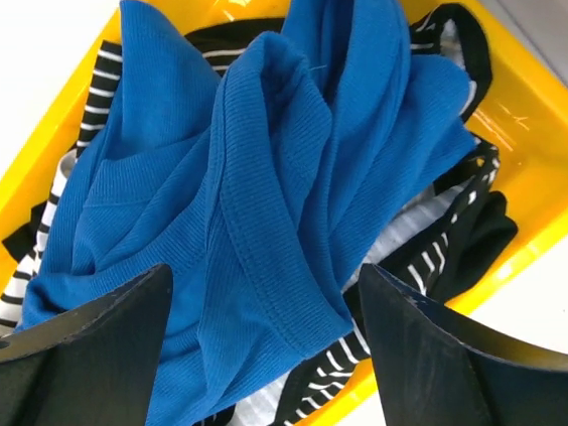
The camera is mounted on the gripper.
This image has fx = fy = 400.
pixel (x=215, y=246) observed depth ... 0.15 m.
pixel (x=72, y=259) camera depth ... 0.20 m.
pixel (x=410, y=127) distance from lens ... 0.17 m.
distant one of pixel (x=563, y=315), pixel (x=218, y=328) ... Pixel (x=563, y=315).
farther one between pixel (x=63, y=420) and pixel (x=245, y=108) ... Pixel (x=245, y=108).
